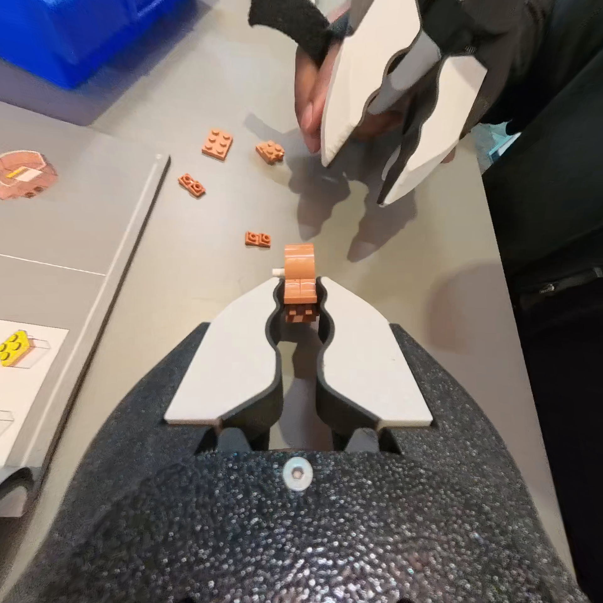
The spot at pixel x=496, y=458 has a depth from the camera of 55 mm.
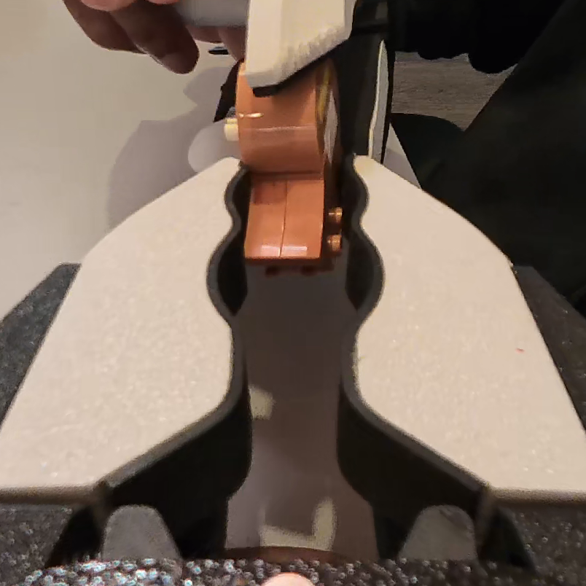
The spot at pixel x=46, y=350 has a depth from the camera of 80 mm.
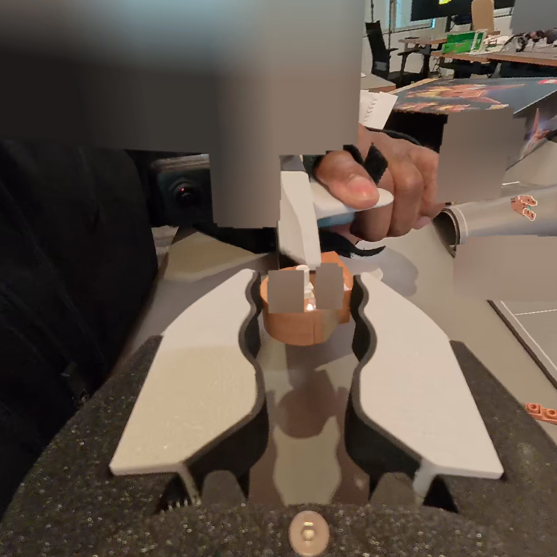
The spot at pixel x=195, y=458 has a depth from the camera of 62 mm.
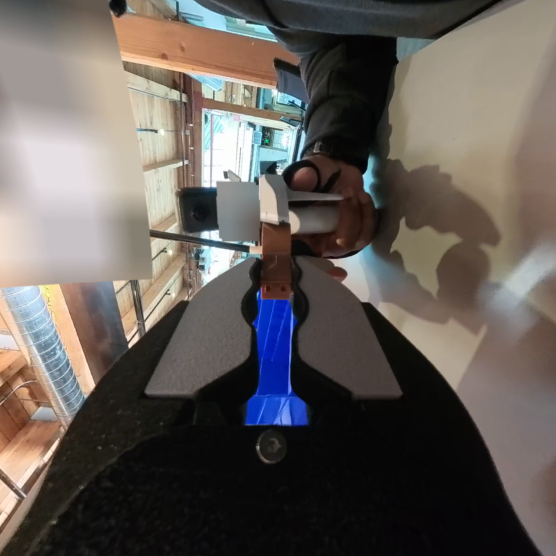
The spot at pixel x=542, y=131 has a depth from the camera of 103 mm.
